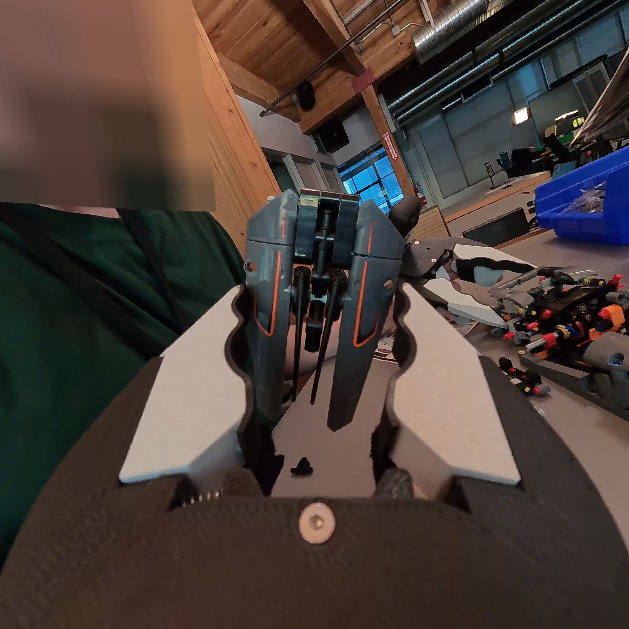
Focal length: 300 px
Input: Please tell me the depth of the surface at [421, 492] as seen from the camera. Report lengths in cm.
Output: 6.9
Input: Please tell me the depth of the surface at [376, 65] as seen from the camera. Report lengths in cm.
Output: 447.8
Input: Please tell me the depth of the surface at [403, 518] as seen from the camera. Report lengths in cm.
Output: 5.0
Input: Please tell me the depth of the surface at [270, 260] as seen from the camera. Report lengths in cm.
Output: 12.8
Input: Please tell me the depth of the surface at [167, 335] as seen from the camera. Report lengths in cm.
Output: 30.2
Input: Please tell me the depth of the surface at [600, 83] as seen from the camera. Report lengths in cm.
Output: 115.4
